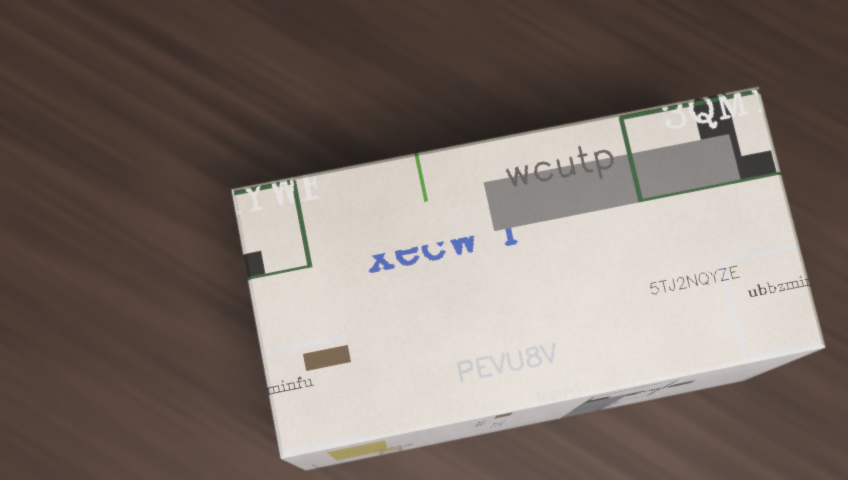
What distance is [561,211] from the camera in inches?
12.33

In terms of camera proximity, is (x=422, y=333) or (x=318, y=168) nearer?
(x=422, y=333)

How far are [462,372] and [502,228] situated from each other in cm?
3.3

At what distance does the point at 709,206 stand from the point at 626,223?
0.019 meters

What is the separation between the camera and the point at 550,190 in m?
0.314

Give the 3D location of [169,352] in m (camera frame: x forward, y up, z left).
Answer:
(0.384, -0.030, 0.068)

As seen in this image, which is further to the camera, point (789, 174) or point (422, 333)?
point (789, 174)

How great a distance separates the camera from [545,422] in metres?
0.382

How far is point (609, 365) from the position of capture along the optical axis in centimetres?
30.7

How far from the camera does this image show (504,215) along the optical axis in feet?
1.026

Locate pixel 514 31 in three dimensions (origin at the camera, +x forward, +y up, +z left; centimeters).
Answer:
(40.3, 5.9, -2.5)

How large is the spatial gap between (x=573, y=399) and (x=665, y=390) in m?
0.050

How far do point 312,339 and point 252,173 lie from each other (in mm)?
98

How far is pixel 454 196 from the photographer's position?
313mm

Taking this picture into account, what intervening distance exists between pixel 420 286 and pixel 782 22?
0.513 ft

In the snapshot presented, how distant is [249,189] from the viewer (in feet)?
1.028

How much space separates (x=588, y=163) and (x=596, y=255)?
0.021m

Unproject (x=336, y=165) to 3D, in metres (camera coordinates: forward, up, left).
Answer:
(0.395, 0.021, 0.024)

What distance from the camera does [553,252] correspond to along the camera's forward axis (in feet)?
1.021

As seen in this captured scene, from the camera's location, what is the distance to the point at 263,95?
15.68 inches
